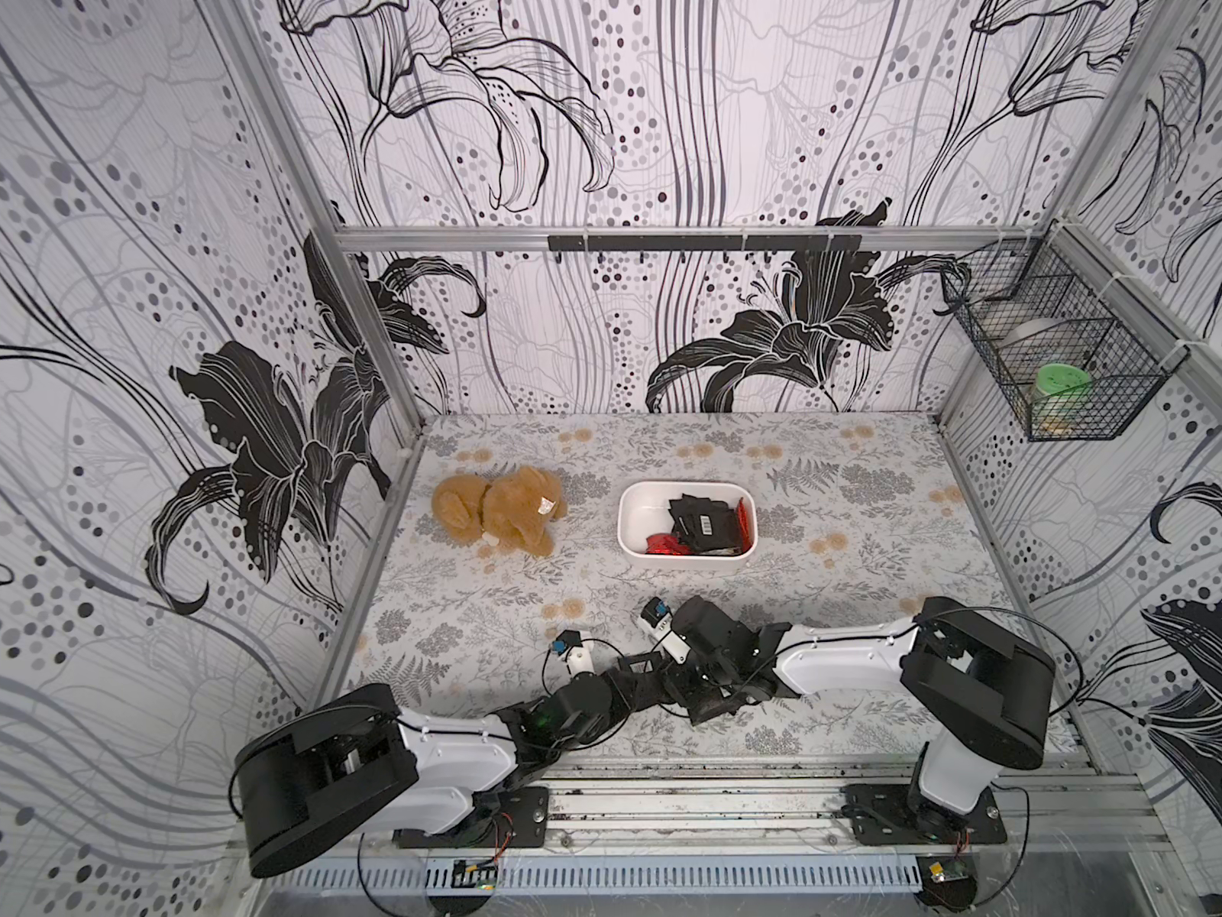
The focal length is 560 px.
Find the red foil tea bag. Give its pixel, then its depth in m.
(656, 542), 1.002 m
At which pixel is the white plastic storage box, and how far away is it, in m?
(642, 507), 1.067 m
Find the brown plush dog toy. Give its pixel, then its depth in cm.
(520, 510), 94.3 cm
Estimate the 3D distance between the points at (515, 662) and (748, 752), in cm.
38.2
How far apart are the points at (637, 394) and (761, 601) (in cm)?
52.7
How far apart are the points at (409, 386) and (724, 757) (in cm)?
94.5
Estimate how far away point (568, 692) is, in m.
0.676
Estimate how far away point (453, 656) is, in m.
0.905
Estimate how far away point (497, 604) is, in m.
0.959
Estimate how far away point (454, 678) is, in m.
0.881
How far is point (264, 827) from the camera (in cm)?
42.9
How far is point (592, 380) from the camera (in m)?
1.199
